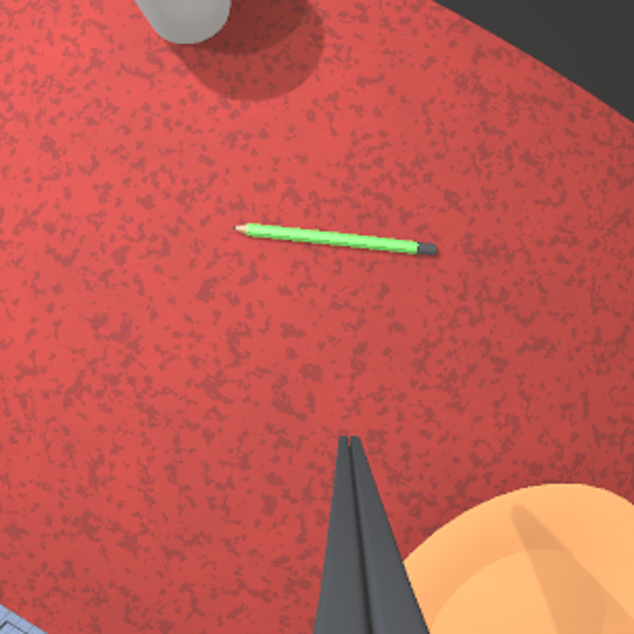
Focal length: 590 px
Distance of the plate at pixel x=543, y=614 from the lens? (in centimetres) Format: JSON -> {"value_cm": 39.1}
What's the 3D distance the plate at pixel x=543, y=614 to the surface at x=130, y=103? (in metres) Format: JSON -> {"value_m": 0.487}
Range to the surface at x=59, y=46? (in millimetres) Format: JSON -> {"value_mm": 378}
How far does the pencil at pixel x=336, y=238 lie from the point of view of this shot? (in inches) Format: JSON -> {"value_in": 15.1}
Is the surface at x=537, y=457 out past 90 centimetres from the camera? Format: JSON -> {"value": false}
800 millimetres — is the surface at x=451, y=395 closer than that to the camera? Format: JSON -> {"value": true}
